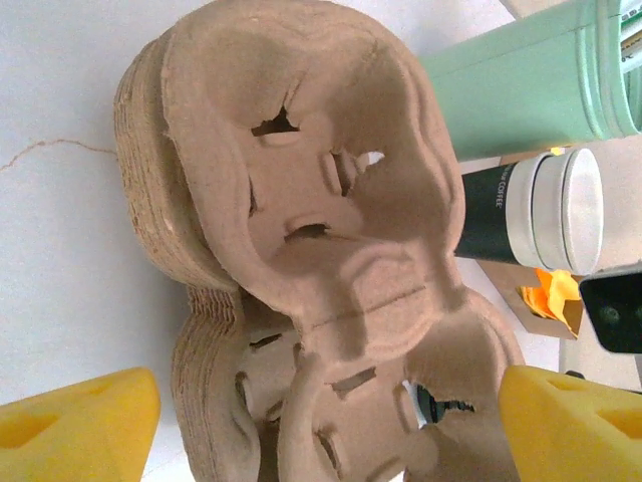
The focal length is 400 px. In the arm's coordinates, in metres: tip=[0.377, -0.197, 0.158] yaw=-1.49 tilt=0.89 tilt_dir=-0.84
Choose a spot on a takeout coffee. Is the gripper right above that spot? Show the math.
Takeout coffee: at (531, 210)
Going straight down, the gripper lands at: (131, 322)
Gap right in the image ≈ 0.212 m
Gap up in the image ≈ 0.060 m
Image right, in the arm's axes = (cos(yaw), sin(yaw)) = (cos(-1.49), sin(-1.49)) = (0.081, -0.997)
Image up, in the arm's axes = (-sin(yaw), cos(yaw)) = (0.997, 0.081)
Move = gap right × image right + gap up × image up = 0.212 × (0.081, -0.997) + 0.060 × (0.997, 0.081) = (0.077, -0.207) m
Goal = tip + move = (0.377, -0.197) + (0.077, -0.207) = (0.454, -0.404) m
Distance to move = √(0.077² + (-0.207)²) = 0.221 m
Lined up (within 0.02 m)? 0.221 ≥ 0.02, so no
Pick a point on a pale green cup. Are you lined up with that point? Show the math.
Pale green cup: at (522, 85)
Going straight down, the gripper lands at: (131, 322)
Gap right in the image ≈ 0.225 m
Gap up in the image ≈ 0.149 m
Image right, in the arm's axes = (cos(yaw), sin(yaw)) = (cos(-1.49), sin(-1.49)) = (0.081, -0.997)
Image up, in the arm's axes = (-sin(yaw), cos(yaw)) = (0.997, 0.081)
Move = gap right × image right + gap up × image up = 0.225 × (0.081, -0.997) + 0.149 × (0.997, 0.081) = (0.167, -0.212) m
Goal = tip + move = (0.377, -0.197) + (0.167, -0.212) = (0.544, -0.409) m
Distance to move = √(0.167² + (-0.212)²) = 0.270 m
Lined up (within 0.02 m)? 0.270 ≥ 0.02, so no
